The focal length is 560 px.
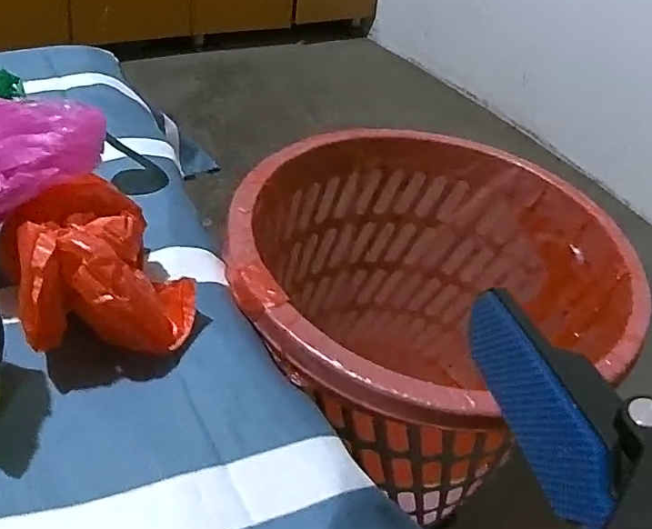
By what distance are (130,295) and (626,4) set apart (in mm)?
1402

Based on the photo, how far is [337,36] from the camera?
6.690 ft

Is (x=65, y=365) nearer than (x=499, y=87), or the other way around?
(x=65, y=365)

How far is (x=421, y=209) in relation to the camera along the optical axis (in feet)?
1.550

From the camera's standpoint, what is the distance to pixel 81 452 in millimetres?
197

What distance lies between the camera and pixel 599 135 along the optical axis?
136.1cm

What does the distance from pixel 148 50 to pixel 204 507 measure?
1814 millimetres

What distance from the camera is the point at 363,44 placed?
1.990 m

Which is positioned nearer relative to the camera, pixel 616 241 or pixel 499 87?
pixel 616 241

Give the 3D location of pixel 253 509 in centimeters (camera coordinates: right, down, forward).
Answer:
(-2.3, 9.3, 19.6)

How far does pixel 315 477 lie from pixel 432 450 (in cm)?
10.4

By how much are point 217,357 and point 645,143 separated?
1.363 meters

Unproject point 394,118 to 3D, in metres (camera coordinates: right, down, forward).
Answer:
(0.201, -0.410, 1.565)

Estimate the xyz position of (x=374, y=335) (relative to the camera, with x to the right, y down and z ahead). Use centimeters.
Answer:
(4.7, 6.9, 53.6)

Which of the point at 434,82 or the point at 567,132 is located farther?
the point at 434,82

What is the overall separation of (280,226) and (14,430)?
24.5 cm

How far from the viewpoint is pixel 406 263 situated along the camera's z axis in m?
0.500

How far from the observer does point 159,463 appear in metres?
0.201

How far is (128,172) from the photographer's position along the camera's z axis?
341mm

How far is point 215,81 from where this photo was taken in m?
1.604

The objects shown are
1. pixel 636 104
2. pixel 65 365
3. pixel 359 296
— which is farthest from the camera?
pixel 636 104

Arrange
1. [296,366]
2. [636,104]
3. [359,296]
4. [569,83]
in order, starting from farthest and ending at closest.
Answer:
[569,83], [636,104], [359,296], [296,366]

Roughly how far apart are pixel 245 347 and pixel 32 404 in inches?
3.87
